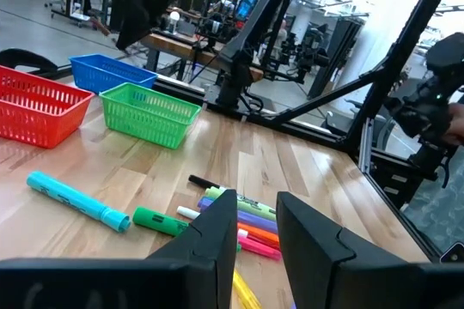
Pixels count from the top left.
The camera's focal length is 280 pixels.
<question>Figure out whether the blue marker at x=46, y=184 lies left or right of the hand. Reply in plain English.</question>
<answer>Hmm, left.</answer>
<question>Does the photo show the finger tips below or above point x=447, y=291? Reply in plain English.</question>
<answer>The finger tips appear above point x=447, y=291 in the photo.</answer>
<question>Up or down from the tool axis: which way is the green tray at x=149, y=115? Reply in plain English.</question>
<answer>Shift down.</answer>
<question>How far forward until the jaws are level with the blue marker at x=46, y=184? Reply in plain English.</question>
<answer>About 17.5 cm, forward only.</answer>
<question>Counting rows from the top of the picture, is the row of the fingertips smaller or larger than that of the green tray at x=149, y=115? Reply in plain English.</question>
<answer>The row number is larger for the fingertips.</answer>
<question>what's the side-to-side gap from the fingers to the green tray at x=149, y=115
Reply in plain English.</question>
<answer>Close to 15.3 cm left.</answer>
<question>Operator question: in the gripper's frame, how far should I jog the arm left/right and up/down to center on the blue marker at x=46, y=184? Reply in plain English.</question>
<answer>Shift 21.8 cm left and 7.5 cm down.</answer>
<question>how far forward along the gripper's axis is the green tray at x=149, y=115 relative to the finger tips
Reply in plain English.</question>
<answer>Around 35.4 cm forward.</answer>
